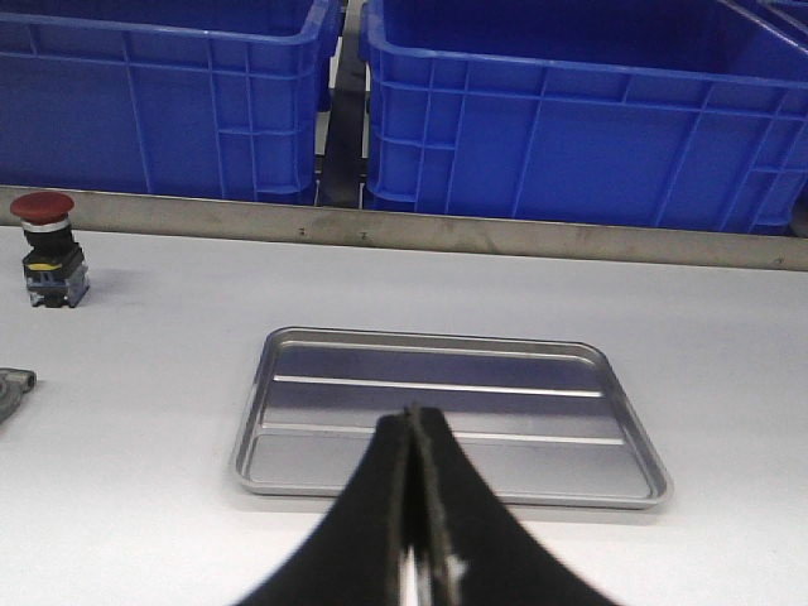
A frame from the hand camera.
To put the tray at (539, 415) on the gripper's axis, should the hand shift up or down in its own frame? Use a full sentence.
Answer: In gripper coordinates, the vertical direction toward the tray at (539, 415) is down.
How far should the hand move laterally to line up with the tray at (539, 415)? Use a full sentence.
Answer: The side-to-side move that centers the gripper on the tray at (539, 415) is 8.2 centimeters to the right.
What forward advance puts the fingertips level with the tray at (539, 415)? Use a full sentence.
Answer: Counting only the direction the gripper points, the tray at (539, 415) is ahead of the jaw tips by 24.0 centimeters.
